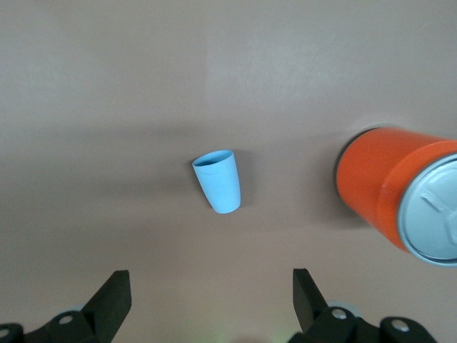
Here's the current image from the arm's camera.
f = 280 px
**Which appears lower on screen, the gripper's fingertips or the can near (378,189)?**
the gripper's fingertips

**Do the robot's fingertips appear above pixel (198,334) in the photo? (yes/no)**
yes

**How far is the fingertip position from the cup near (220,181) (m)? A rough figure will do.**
0.33 metres

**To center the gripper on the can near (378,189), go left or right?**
right

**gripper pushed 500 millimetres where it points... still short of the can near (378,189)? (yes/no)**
no

